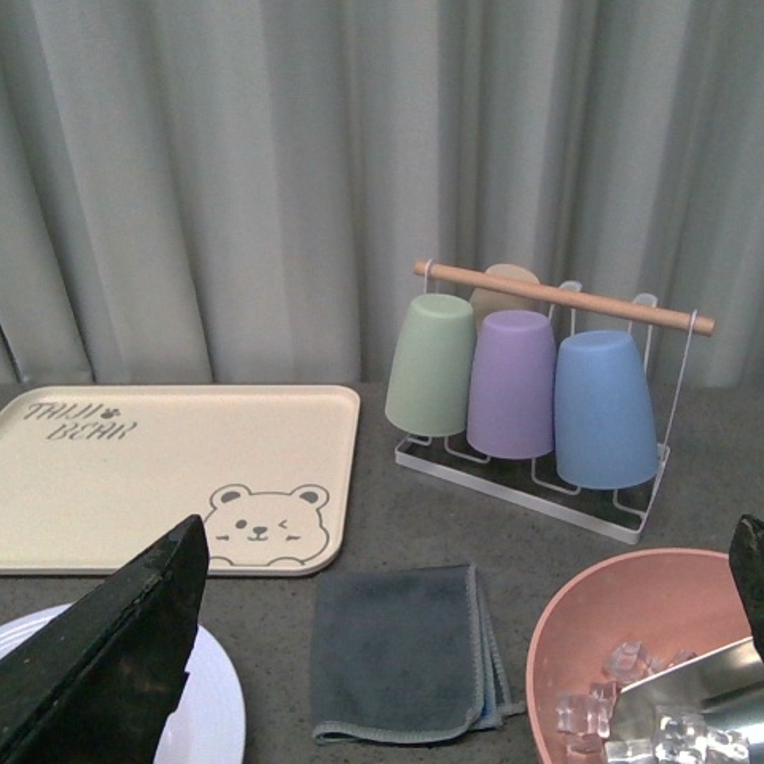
direction to move the pink bowl located at (670, 600) to reach the plate located at (204, 732), left or right: left
Toward the pink bowl located at (670, 600), the plate located at (204, 732) must move in the image in this vertical direction: up.
